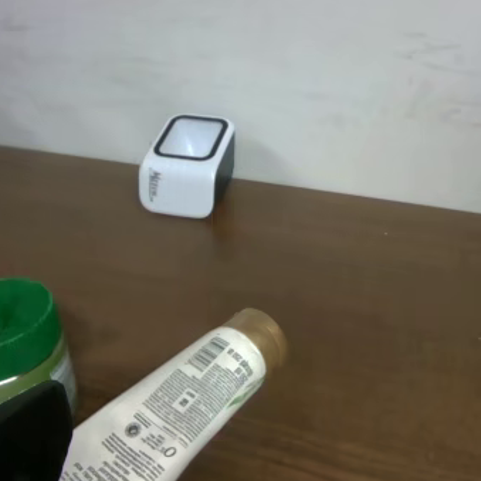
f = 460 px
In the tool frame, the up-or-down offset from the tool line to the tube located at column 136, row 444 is 12.4 cm down.
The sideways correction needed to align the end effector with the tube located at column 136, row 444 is 8.4 cm to the left.
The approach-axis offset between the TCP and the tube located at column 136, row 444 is 9.9 cm.
